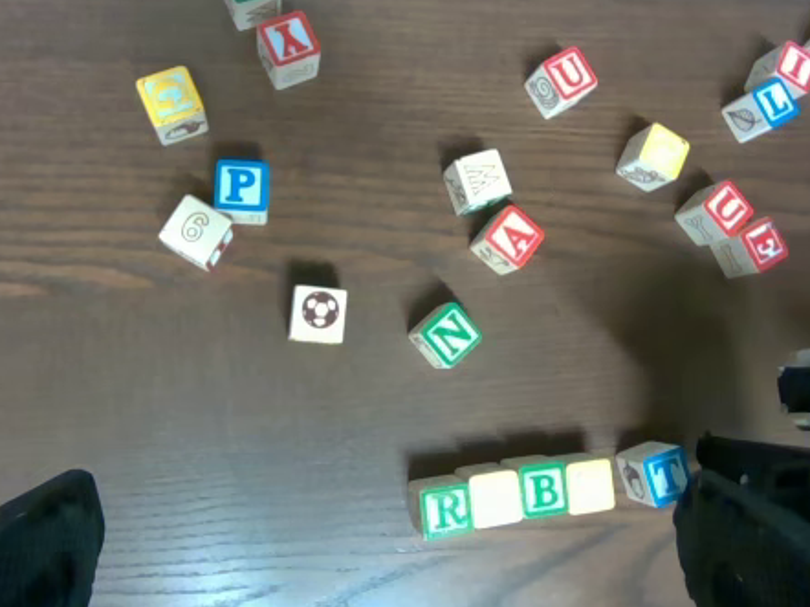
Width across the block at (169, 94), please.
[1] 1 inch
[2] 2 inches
1
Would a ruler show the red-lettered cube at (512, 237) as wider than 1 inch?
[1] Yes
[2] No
1
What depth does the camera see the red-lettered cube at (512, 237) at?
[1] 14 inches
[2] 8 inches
1
